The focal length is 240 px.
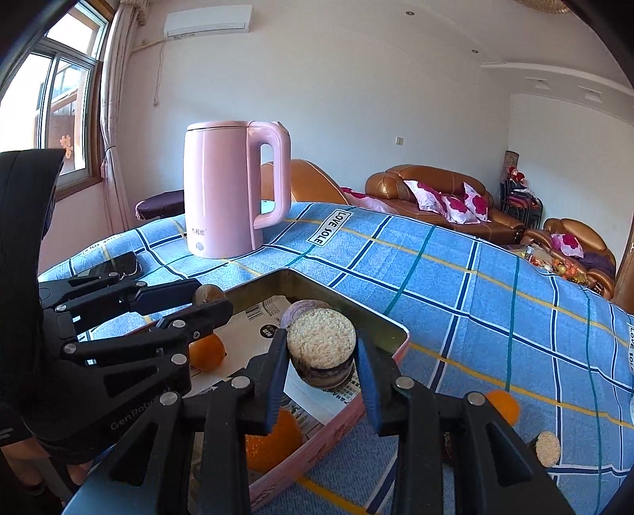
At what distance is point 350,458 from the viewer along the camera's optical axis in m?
0.124

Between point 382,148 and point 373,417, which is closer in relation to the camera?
point 373,417

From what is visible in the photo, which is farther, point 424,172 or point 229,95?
point 424,172

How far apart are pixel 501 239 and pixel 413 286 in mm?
2786

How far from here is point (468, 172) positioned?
2801 millimetres

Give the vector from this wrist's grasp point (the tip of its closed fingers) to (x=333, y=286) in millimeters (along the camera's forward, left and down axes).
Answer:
(173, -16, -19)

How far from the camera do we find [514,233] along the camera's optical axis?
2.296 meters

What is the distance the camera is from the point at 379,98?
6.689ft

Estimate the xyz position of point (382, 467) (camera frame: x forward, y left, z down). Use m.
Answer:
(0.116, -0.040, 0.125)

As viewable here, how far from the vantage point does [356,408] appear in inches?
4.93

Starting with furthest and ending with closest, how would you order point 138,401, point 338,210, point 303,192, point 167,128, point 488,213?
point 488,213 > point 167,128 > point 303,192 > point 338,210 > point 138,401

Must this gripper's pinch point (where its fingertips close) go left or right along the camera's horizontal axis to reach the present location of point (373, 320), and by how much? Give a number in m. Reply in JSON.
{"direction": "right", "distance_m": 0.043}

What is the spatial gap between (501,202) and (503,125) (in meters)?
1.428

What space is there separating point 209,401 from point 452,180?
3.147m

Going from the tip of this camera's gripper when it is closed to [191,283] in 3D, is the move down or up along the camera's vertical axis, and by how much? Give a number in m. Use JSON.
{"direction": "up", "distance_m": 0.029}

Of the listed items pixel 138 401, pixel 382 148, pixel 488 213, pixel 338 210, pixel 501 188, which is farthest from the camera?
pixel 501 188

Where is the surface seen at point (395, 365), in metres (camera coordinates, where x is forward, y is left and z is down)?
(0.089, -0.030, 0.037)

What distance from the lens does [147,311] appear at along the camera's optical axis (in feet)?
0.424

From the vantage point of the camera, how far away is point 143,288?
0.127 metres

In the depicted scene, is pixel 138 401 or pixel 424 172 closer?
pixel 138 401

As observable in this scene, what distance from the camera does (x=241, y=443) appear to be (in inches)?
2.12

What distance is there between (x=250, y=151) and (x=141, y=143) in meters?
2.142

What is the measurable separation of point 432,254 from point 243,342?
0.903 feet

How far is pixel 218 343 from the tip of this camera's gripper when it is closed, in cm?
9.7

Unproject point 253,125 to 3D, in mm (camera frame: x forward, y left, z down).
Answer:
(292, 94, -210)

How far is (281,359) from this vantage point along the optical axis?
0.096 metres

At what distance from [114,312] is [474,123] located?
399.7 centimetres
